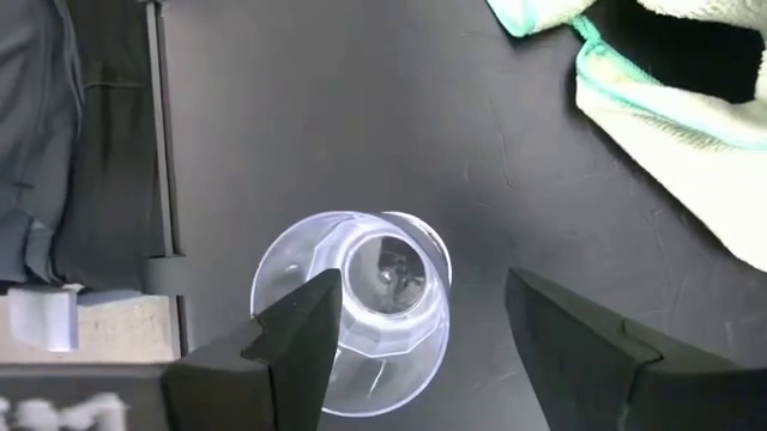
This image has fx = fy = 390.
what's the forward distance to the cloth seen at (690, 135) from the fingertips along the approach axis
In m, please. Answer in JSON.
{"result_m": 0.065}
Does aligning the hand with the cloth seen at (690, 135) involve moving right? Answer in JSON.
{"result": true}
